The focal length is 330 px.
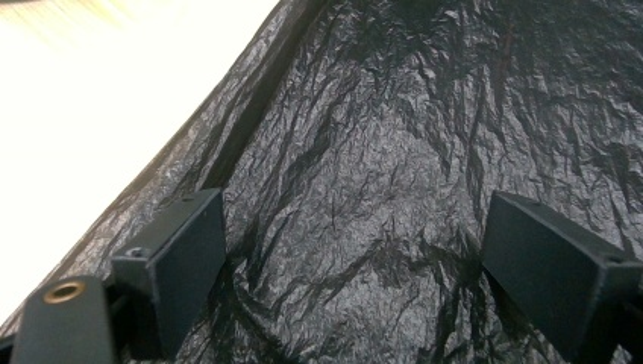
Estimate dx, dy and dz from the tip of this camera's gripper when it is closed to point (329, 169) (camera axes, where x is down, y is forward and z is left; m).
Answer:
(-0.013, 0.005, 0.006)

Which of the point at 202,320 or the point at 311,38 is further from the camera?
the point at 311,38

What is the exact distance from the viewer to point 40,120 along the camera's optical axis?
0.131 meters

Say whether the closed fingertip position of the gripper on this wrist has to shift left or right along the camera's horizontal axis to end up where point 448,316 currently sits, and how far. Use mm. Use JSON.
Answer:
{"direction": "right", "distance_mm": 29}

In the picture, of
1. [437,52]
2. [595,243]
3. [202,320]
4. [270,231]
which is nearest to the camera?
[595,243]

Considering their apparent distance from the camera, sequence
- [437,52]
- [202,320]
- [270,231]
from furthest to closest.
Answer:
1. [437,52]
2. [270,231]
3. [202,320]

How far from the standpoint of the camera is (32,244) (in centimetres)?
10.6

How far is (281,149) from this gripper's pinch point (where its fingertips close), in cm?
3.2

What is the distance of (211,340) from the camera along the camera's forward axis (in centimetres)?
8.3

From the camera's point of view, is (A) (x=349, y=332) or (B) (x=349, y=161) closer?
(A) (x=349, y=332)

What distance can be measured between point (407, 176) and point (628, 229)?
7.2cm

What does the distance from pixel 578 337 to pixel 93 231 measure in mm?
132

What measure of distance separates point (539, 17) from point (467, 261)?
0.437 feet

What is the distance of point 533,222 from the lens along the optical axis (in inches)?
2.78

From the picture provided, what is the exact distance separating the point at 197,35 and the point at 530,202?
15.2 centimetres

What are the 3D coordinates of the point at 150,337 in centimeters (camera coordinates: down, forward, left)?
(3.0, 6.3, 3.3)

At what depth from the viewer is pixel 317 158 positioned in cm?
12.0

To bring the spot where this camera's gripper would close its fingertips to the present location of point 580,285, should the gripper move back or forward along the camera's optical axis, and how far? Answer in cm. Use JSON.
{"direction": "back", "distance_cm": 5.1}

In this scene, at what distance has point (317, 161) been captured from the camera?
119mm

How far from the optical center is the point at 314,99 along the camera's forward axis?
13.2 cm

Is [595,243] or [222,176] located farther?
[222,176]

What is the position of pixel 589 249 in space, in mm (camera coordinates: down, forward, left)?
(12, 60, -50)

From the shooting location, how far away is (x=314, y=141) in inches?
4.84

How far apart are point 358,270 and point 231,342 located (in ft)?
0.138

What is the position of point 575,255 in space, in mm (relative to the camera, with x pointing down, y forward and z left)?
(14, 61, -48)

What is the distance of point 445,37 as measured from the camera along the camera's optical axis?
150 mm
